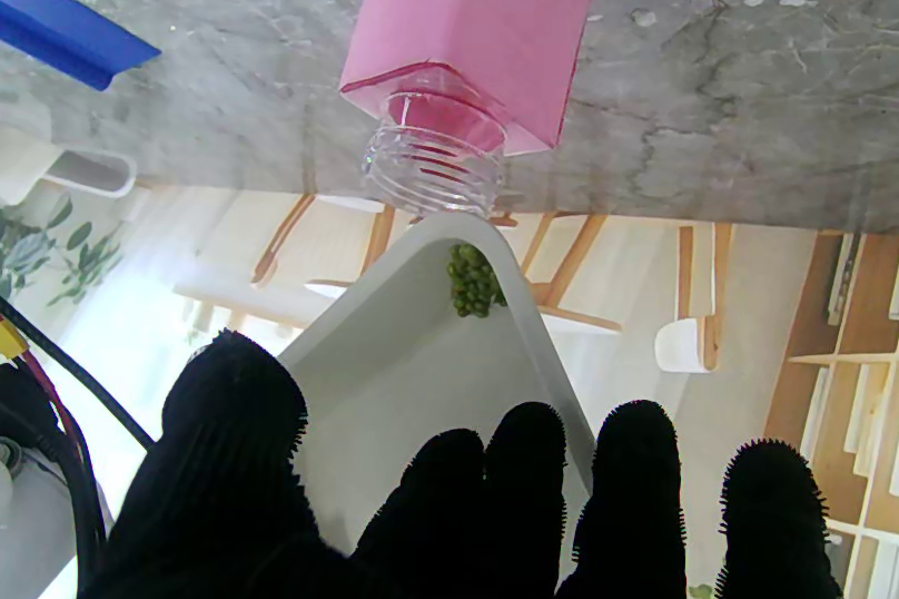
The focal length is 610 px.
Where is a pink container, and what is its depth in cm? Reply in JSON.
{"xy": [466, 40], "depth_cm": 17.7}
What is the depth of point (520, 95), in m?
0.194
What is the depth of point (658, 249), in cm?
54.0
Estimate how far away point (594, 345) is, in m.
0.525
